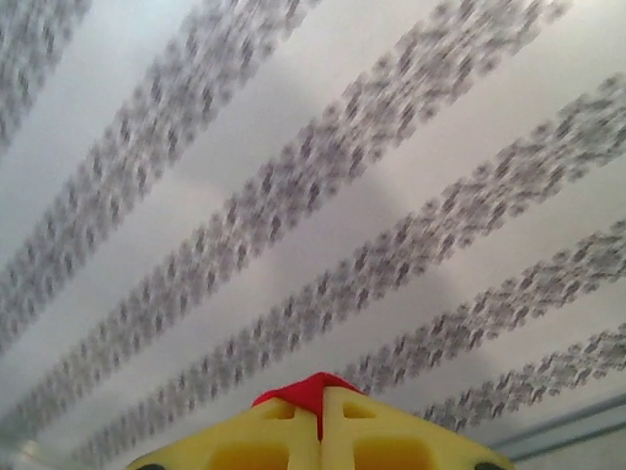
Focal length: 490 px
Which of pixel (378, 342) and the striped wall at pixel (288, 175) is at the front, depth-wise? the striped wall at pixel (288, 175)
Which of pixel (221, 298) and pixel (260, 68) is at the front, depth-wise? pixel (260, 68)
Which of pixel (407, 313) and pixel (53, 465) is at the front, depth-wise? pixel (407, 313)
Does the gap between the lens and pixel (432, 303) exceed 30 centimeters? yes
